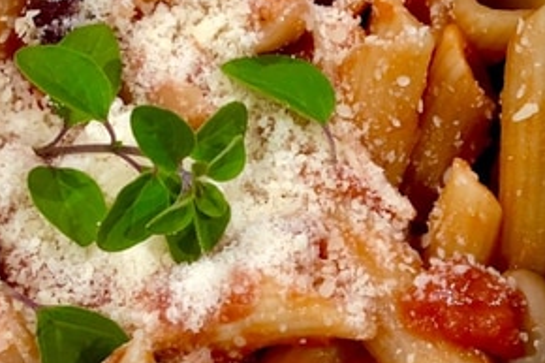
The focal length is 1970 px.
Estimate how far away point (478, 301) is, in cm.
32.0
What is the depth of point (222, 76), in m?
0.33
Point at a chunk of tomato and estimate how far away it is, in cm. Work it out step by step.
Location: (468, 307)
Opposite edges: (410, 288), (525, 330)
Size in pixels = √((525 − 410)² + (330 − 288)²) = 122 px
Physical size ≈ 2.0 cm
Depth = focal length × physical size ÷ size in pixels = 1970 × 2.0 ÷ 122 = 32.3 cm
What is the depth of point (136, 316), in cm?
31.2
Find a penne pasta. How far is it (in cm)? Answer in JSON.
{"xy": [544, 136], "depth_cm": 33.1}
